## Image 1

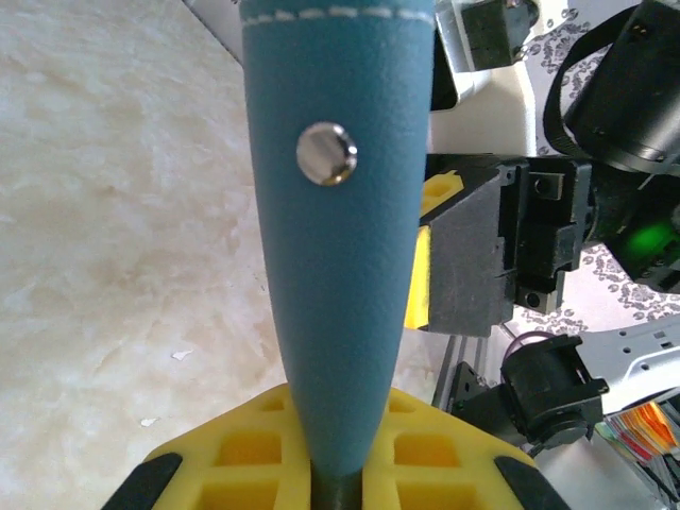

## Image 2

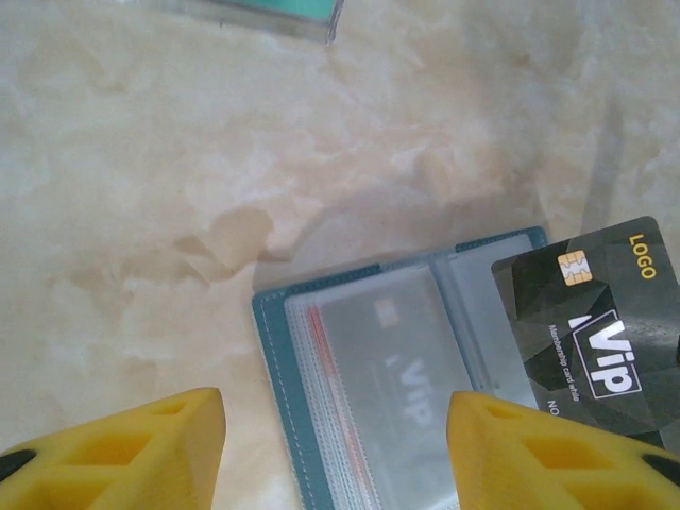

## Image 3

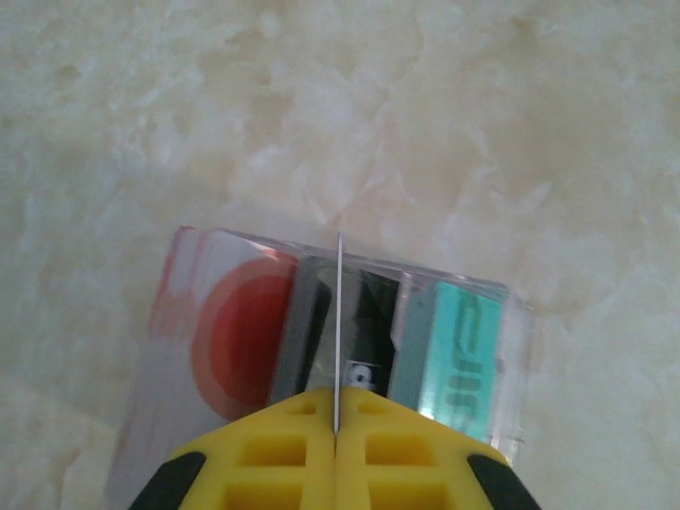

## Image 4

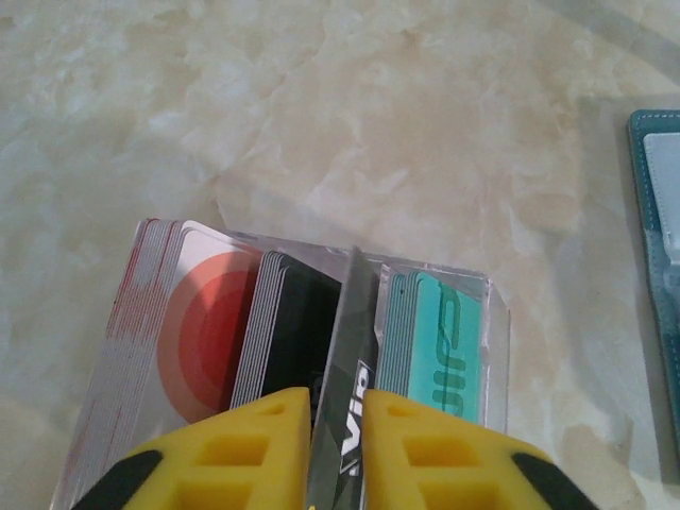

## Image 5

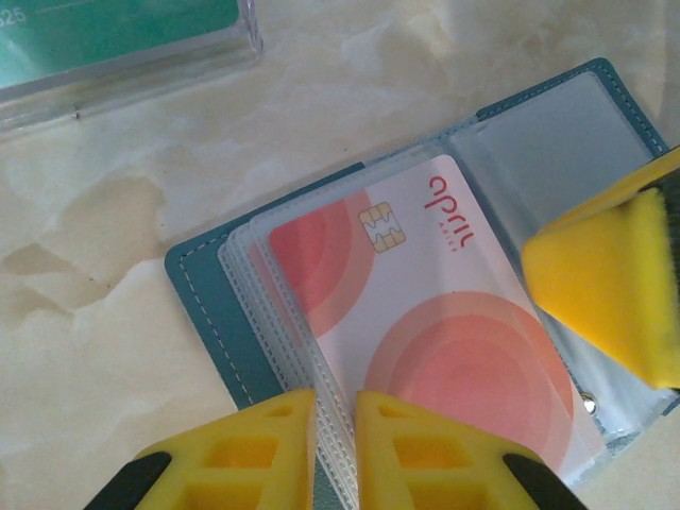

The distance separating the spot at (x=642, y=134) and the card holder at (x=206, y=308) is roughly 0.147 m.
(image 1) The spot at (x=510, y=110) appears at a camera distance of 0.167 m.
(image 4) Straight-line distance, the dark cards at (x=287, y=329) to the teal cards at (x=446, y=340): 0.053 m.
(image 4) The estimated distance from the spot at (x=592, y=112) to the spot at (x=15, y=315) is 0.294 m.
